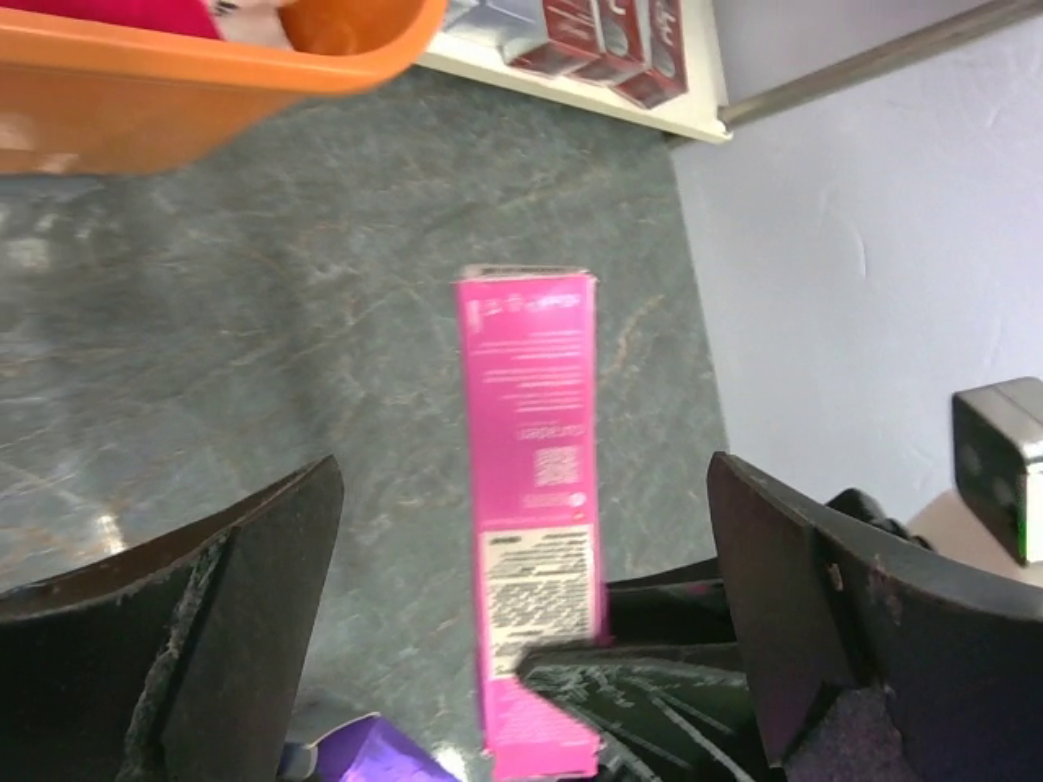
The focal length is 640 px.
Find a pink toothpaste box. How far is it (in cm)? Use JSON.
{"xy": [527, 318], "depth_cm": 17.6}
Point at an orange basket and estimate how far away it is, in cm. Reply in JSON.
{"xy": [100, 98], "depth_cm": 18.5}
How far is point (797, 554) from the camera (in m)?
0.10
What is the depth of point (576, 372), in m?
0.18
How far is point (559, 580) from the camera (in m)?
0.20
